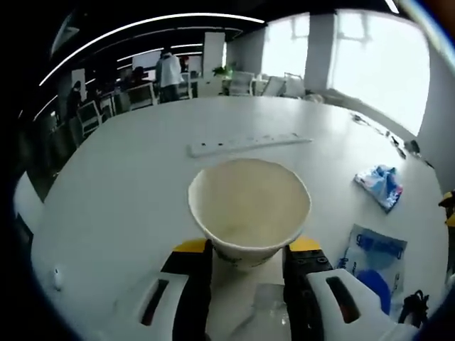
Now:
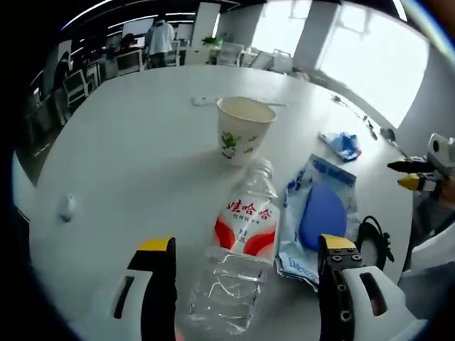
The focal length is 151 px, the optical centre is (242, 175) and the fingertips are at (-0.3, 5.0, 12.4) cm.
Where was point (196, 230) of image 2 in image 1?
out of view
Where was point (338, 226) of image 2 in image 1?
out of view
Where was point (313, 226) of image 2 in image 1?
out of view
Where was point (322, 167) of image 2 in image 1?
[368, 241]
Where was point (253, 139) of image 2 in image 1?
[262, 259]
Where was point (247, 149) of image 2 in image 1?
[256, 264]
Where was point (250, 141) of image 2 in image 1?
[259, 261]
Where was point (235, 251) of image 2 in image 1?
out of view
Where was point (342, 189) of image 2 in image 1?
[389, 265]
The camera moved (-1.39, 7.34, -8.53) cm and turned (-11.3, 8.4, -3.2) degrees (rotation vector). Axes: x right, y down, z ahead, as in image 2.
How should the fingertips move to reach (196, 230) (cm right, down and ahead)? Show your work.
In image 1: out of view, so can't triangulate
Depth ~ 14.5 cm
Right of the camera ~ -4.8 cm
Down from the camera ~ 5.8 cm
From the fingertips = (right, down, depth) - fingertips = (-4.8, 5.8, 14.5) - (-0.3, 5.0, 12.4) = (-4.5, 0.8, 2.1) cm
Between the fingers? no
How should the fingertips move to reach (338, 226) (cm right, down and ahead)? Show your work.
In image 1: out of view, so can't triangulate
Depth ~ 16.8 cm
Right of the camera ~ 13.1 cm
Down from the camera ~ 7.0 cm
From the fingertips = (right, down, depth) - fingertips = (13.1, 7.0, 16.8) - (-0.3, 5.0, 12.4) = (13.4, 2.0, 4.4) cm
Between the fingers? no
